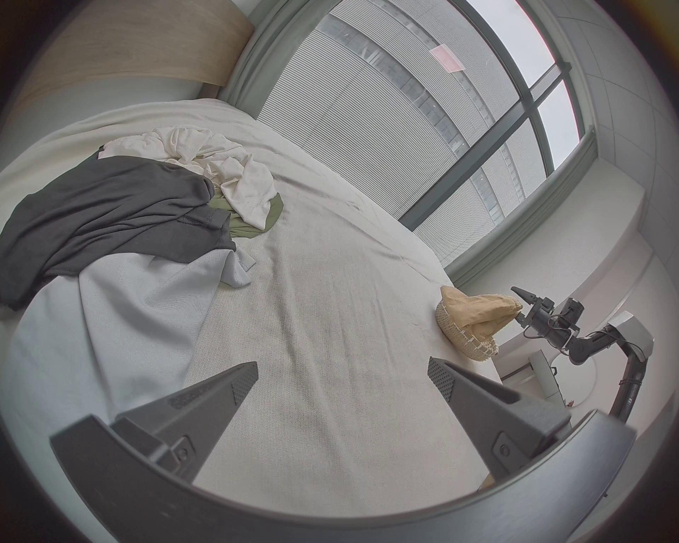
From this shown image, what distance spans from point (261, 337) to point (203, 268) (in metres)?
0.099

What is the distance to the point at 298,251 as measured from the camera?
0.328 m

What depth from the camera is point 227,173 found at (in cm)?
25.7

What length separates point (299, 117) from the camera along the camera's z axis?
2.892 ft

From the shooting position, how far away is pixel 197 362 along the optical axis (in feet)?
0.430

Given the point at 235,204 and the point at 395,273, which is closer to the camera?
the point at 235,204

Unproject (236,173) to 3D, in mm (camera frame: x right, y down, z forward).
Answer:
(-180, -173, 271)

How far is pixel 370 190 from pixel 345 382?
1307mm

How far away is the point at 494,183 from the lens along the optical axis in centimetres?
116.7

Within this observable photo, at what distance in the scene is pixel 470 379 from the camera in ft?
0.191

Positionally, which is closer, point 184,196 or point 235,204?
point 184,196

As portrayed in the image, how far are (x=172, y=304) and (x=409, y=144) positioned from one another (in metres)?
1.455

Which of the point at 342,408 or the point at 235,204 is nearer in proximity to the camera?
the point at 342,408

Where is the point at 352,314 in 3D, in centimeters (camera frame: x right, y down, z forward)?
(2.3, 7.4, 31.5)

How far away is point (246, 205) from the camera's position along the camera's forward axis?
276 mm

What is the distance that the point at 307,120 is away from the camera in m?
0.901

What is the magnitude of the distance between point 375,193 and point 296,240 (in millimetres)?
1138

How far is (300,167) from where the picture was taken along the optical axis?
63.1 cm

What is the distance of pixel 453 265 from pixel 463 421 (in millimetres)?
1952

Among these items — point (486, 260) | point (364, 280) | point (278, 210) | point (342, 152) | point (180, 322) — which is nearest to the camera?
point (180, 322)

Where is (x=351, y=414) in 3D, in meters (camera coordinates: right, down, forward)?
(0.015, 0.175, 0.190)

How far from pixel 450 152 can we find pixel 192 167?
158.2 centimetres

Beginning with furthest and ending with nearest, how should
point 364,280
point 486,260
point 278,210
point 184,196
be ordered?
point 486,260 > point 364,280 > point 278,210 > point 184,196
